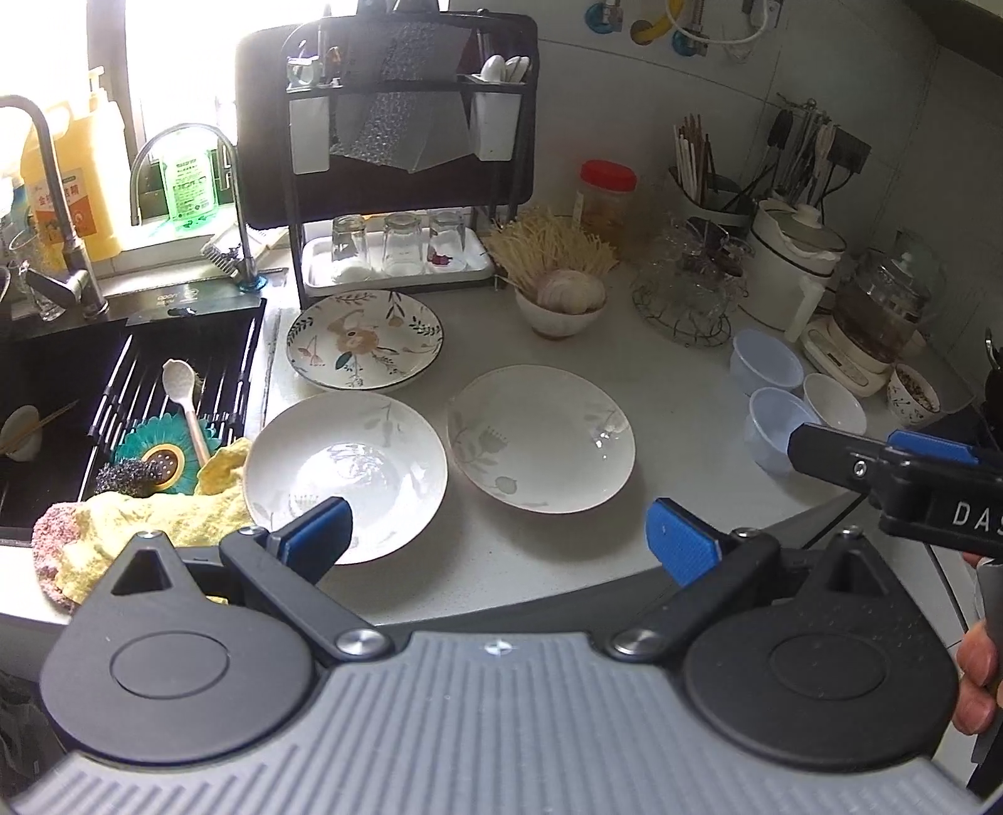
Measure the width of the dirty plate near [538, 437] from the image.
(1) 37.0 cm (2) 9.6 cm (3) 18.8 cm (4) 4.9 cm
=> (3) 18.8 cm
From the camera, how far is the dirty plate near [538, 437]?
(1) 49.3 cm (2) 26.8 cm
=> (1) 49.3 cm
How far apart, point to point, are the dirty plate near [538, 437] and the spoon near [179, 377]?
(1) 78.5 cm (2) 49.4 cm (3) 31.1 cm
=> (2) 49.4 cm
